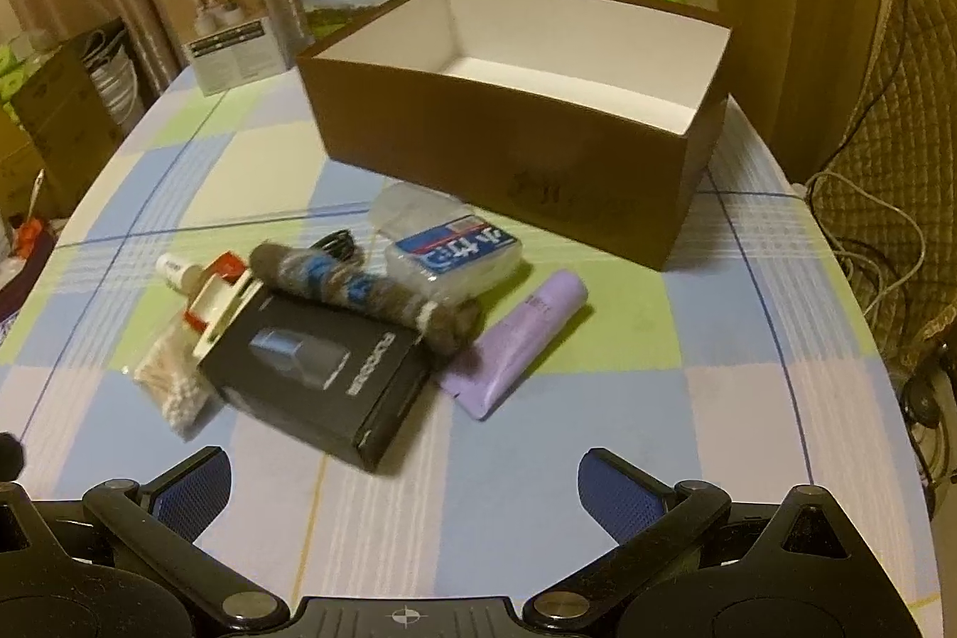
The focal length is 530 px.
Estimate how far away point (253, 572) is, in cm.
27.5
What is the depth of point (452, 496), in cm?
28.5
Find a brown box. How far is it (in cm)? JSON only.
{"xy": [570, 110], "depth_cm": 30.2}
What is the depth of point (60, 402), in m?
0.387
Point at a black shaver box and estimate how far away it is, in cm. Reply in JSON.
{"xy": [337, 379], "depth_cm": 29.6}
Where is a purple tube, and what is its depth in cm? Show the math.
Position in the image: (483, 373)
Edge pixels: (498, 321), (537, 357)
Size in pixels = sqrt((537 - 498)^2 + (357 - 321)^2) = 53 px
Physical size: about 3.3 cm
Depth = focal length * physical size / size in pixels = 530 * 3.3 / 53 = 33.0 cm
